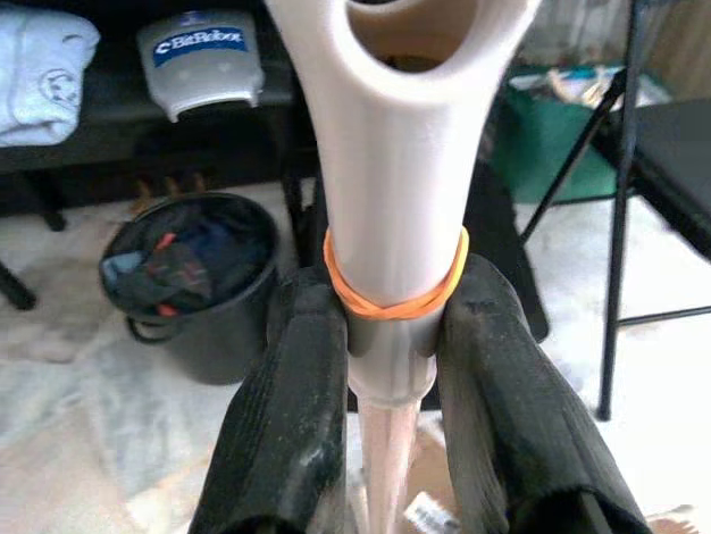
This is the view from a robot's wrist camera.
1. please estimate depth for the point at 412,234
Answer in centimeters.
Approx. 6.6cm
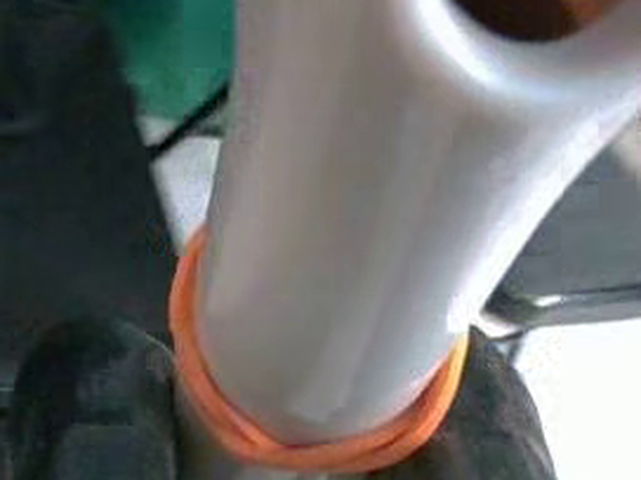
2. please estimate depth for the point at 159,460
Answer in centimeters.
Approx. 7.1cm
